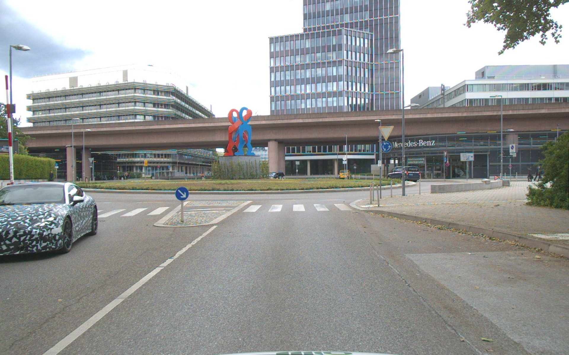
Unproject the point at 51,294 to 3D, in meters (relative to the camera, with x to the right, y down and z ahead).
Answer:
(-3.02, 1.46, 6.08)

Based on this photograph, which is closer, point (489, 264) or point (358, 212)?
point (489, 264)

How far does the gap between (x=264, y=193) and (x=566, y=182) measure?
20349 millimetres

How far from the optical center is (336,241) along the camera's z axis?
1088cm

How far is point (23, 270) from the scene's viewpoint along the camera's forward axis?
8010 mm

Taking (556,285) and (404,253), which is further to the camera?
(404,253)

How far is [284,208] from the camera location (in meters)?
20.9

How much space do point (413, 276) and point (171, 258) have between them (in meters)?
4.21

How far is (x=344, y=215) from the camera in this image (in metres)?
17.4

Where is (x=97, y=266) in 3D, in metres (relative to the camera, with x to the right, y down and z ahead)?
(-3.23, 1.47, 8.05)

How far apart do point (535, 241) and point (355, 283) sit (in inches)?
191

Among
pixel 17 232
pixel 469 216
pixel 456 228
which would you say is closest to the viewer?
pixel 17 232

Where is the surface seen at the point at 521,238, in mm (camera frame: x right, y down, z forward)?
(4863, 1286, 10017)

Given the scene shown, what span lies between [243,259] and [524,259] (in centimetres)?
494

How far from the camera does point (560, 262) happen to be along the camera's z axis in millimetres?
7880

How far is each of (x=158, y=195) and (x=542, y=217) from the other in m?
25.4

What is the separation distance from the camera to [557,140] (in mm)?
17707

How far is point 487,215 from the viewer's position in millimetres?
14061

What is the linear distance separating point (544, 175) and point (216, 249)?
1405 centimetres

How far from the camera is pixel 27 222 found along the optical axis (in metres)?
9.27

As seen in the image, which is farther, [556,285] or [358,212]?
[358,212]

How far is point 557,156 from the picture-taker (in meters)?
17.6

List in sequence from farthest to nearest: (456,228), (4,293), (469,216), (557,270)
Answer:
(469,216) → (456,228) → (557,270) → (4,293)
